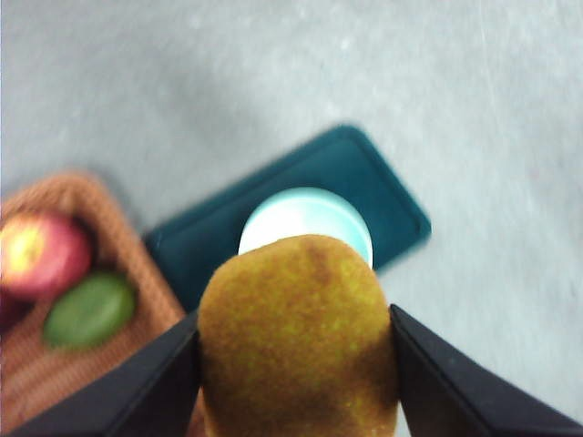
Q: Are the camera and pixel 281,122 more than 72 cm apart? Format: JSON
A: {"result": false}
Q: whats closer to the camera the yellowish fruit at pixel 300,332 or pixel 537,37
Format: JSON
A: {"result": "yellowish fruit at pixel 300,332"}
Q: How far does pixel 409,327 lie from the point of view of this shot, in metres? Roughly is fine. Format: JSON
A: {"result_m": 0.11}
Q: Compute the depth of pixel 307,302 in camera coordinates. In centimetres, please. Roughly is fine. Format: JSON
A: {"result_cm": 10}
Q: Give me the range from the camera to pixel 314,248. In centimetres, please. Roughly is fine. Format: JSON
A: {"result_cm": 11}
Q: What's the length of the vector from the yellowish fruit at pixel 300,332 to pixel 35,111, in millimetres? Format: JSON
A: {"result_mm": 472}
